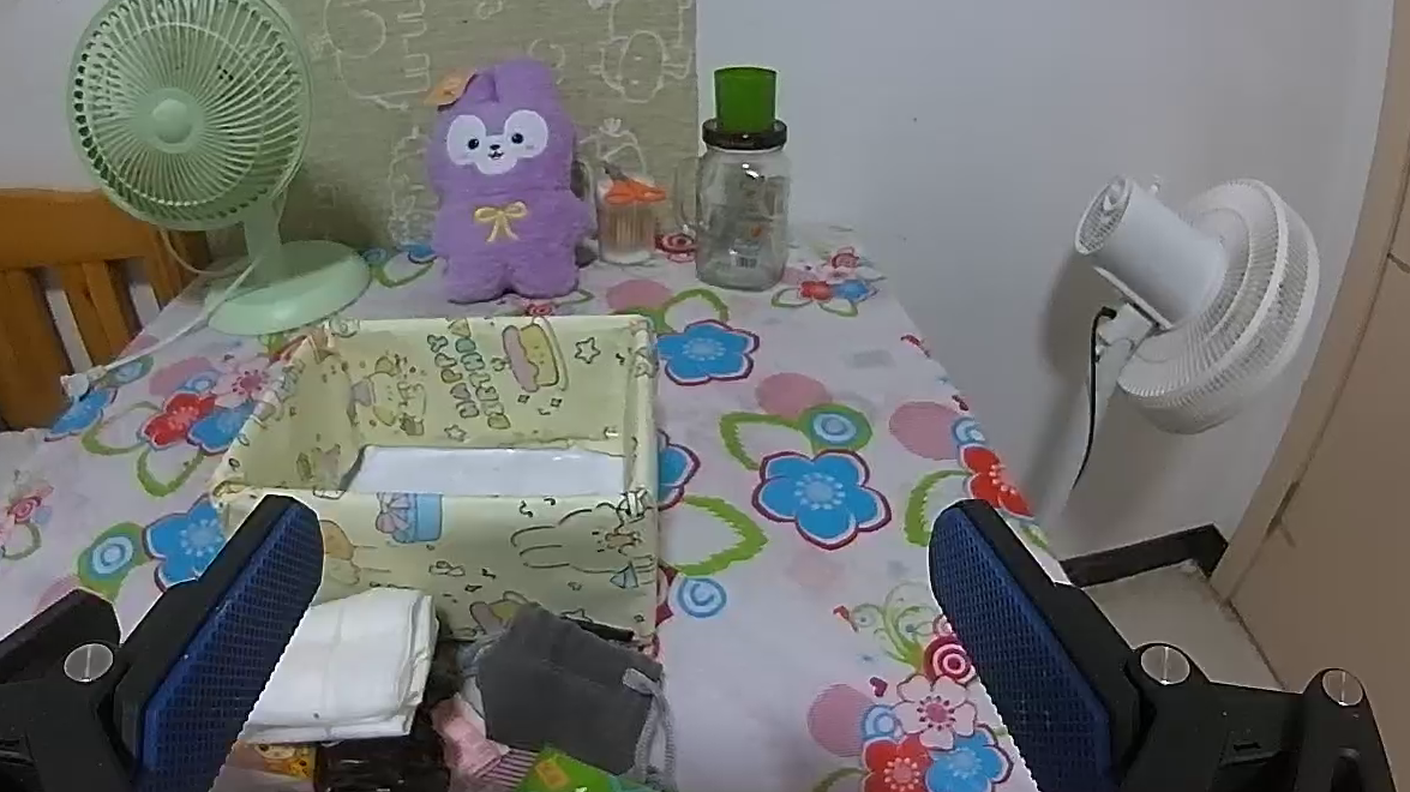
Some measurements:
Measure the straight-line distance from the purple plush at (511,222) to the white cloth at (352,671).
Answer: approximately 0.429 m
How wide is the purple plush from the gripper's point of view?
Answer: approximately 0.124 m
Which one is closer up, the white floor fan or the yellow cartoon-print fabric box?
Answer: the yellow cartoon-print fabric box
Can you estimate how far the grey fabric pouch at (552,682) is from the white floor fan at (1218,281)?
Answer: approximately 0.710 m
